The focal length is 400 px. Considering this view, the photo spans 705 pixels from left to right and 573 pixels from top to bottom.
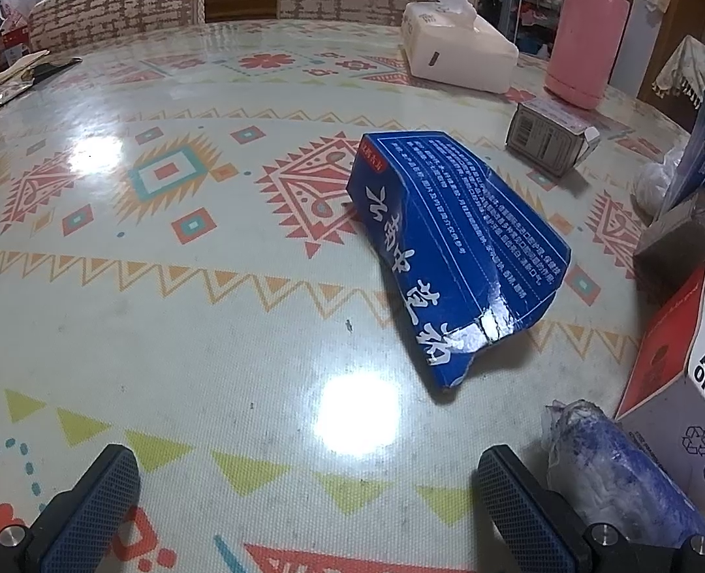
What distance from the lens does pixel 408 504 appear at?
103mm

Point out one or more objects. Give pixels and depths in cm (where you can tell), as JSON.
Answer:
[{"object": "patterned table", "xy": [181, 302], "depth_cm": 14.4}, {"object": "white tissue box", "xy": [462, 48], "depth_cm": 29.4}, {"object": "small grey box", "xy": [549, 132], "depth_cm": 22.4}, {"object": "crumpled blue-and-clear bag", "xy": [619, 472]}, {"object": "pink flask", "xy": [589, 27]}, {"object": "crushed blue carton", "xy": [455, 243], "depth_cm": 14.4}]

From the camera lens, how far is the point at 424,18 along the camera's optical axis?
11.72 inches

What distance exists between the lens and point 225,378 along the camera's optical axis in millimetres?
125

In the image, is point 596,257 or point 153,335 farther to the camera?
point 596,257

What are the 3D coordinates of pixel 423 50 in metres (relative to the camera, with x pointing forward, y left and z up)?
(0.303, -0.066, 0.206)

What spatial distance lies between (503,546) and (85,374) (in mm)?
153

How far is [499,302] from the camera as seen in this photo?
5.23 inches

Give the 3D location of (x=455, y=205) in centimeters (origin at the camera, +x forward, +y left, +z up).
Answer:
(15.1, -4.1, 3.2)

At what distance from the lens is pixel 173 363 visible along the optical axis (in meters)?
0.127

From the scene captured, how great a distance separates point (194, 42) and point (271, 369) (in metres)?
0.467

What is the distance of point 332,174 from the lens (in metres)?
0.207

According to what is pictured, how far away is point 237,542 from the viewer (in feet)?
0.299

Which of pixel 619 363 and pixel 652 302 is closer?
pixel 619 363

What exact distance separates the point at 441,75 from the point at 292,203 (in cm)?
22.6

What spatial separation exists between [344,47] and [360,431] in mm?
411

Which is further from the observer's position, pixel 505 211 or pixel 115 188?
pixel 115 188

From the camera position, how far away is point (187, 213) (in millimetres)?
180
